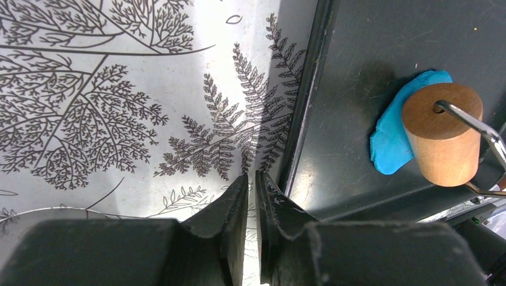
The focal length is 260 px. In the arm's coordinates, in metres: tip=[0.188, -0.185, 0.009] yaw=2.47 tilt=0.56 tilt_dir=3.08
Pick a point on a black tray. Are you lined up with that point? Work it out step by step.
Black tray: pixel (397, 38)
Where the gripper would land: (248, 175)
Error right in the picture ≈ 0.096 m
Error up in the picture ≈ 0.070 m
Picture right, in the arm's axes = (cos(yaw), sin(yaw)) = (cos(2.47), sin(2.47)) = (-0.783, 0.622)
Picture up, in the arm's axes = (-sin(yaw), cos(yaw)) = (-0.622, -0.783)
Move = error right * picture right + error up * picture up = 0.096 * (-0.783, 0.622) + 0.070 * (-0.622, -0.783) = (-0.119, 0.005) m
New position = tip + move = (0.188, -0.185) + (-0.119, 0.005) = (0.069, -0.180) m
Distance to move = sqrt((-0.119)^2 + 0.005^2) = 0.119 m
Lined up (within 0.02 m)? 0.119 >= 0.02, so no
